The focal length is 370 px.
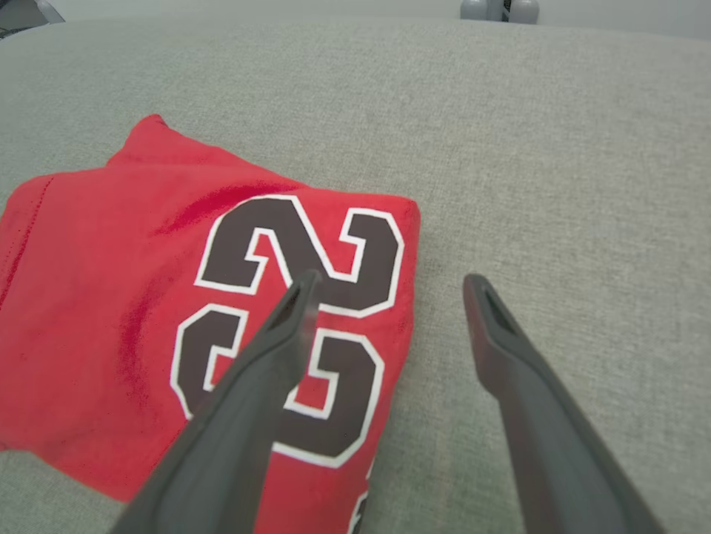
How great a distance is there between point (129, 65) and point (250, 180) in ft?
0.850

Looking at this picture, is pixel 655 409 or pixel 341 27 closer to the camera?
pixel 655 409

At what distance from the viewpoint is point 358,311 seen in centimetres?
13.0

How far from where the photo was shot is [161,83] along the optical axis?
29.7 centimetres

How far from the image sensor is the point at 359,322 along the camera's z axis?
13.0 centimetres

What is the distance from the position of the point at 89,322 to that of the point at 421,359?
0.138 m

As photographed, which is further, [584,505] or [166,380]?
[166,380]

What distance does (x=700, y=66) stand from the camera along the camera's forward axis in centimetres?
20.1

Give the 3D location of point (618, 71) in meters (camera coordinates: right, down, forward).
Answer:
(0.167, -0.125, 0.210)

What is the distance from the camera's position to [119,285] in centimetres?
16.2

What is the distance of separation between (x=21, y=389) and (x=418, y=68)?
273mm

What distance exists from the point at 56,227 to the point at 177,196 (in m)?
0.065

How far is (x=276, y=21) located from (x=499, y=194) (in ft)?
0.911

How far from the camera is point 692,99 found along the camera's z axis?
0.188 m

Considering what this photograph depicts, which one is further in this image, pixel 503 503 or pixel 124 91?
pixel 124 91

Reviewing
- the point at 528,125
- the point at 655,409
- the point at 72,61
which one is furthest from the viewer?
the point at 72,61

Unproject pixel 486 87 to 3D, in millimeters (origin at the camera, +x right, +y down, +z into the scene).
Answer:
(83, -114, 221)

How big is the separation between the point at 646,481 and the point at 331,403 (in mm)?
114

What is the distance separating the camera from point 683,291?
0.452 ft

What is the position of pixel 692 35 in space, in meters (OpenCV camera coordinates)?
(0.444, -0.309, 0.415)

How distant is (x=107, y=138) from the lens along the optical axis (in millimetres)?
270

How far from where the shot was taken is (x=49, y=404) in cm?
15.0

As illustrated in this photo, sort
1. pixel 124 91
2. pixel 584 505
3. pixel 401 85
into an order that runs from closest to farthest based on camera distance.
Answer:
pixel 584 505
pixel 401 85
pixel 124 91
